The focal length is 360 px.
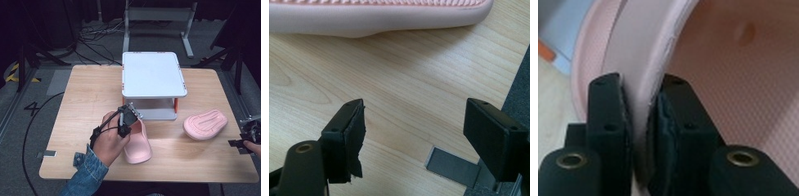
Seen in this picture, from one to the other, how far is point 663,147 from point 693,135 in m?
0.014

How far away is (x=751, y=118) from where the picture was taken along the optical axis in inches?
7.30

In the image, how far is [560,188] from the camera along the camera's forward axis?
65 millimetres

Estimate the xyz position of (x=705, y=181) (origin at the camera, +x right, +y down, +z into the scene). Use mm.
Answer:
(8, 19, 85)

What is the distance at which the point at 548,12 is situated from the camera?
25.1 cm

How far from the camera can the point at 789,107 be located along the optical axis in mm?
180

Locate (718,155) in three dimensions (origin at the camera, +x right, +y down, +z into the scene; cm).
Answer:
(1.0, 1.2, 7.9)

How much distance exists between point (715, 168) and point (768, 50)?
0.120m

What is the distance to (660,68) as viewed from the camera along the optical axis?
0.100 m

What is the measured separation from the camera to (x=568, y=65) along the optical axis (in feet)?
0.791

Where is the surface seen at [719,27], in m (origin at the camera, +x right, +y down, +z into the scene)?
(0.025, -0.035, 0.188)

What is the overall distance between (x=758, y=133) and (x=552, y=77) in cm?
14.3

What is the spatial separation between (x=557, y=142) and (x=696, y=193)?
6.79 inches

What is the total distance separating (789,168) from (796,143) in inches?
0.47

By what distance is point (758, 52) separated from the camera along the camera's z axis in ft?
0.608

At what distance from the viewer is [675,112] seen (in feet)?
0.294

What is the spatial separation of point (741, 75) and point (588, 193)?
0.447 feet

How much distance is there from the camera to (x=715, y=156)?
0.078m
